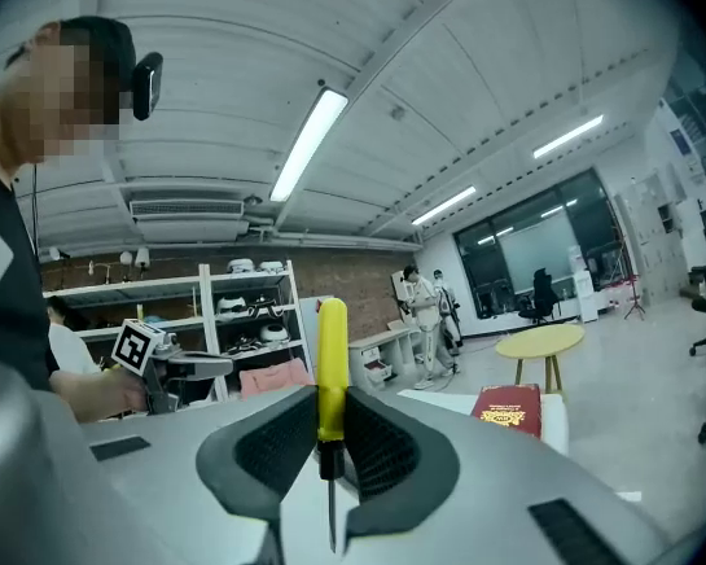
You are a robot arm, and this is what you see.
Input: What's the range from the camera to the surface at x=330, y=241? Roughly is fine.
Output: 339 centimetres
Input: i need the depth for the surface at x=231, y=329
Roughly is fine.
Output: 228 centimetres
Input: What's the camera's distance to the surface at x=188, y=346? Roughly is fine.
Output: 190 centimetres
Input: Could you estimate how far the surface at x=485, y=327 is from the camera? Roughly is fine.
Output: 417 centimetres
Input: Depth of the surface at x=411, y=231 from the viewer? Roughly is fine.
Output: 506 centimetres
